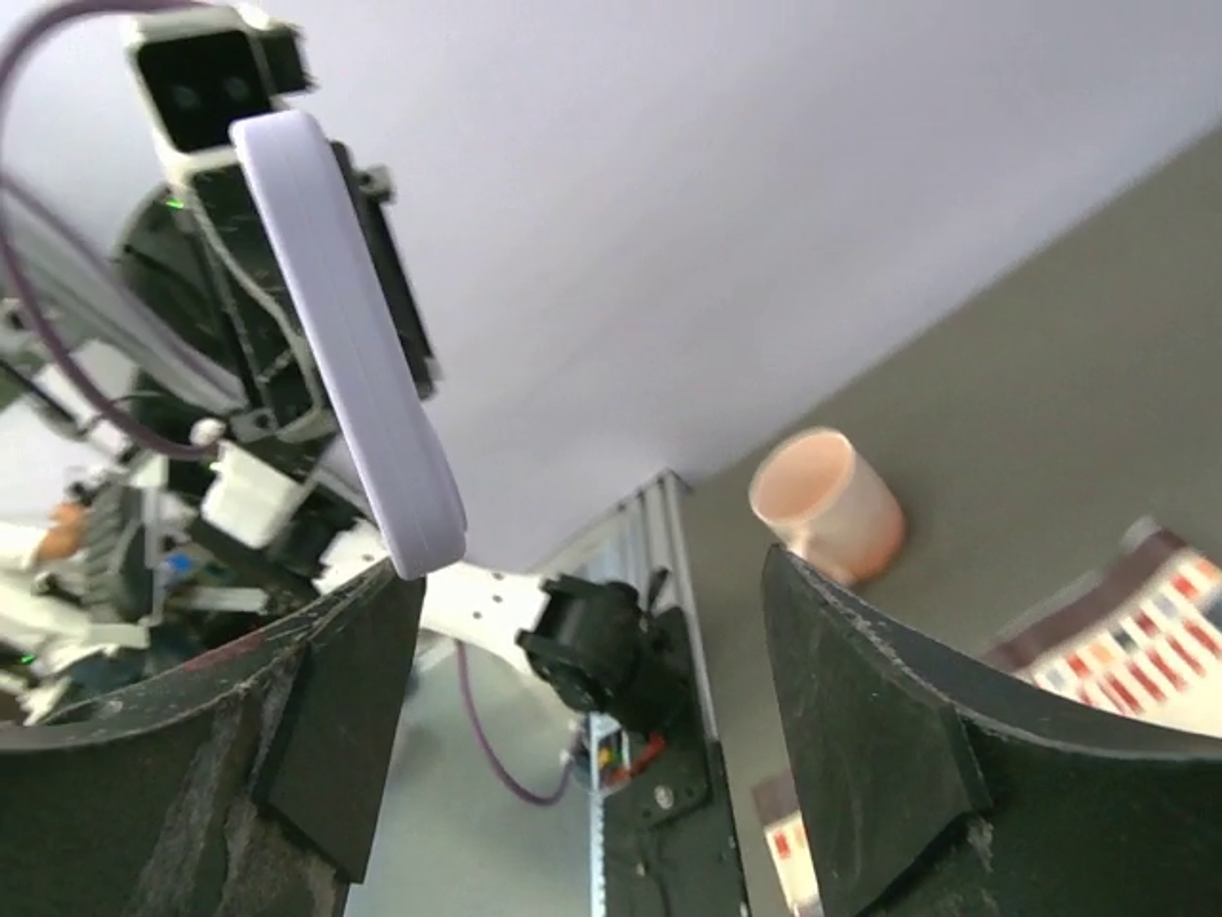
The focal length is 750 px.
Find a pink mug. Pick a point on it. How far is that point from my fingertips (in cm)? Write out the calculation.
Where the fingertips would meet: at (592, 566), depth ~ 14.9 cm
Pink mug: at (829, 507), depth ~ 52.5 cm
Ahead = object depth - fingertip depth = 52.5 - 14.9 = 37.6 cm
Right of the fingertips ~ 15.7 cm
Down from the fingertips ~ 1.0 cm
Distance = sqrt(ahead**2 + right**2 + down**2) = sqrt(37.6**2 + 15.7**2 + 1.0**2) = 40.8 cm
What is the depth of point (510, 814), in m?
0.67
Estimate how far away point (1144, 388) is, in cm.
51.1
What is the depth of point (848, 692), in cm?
10.0
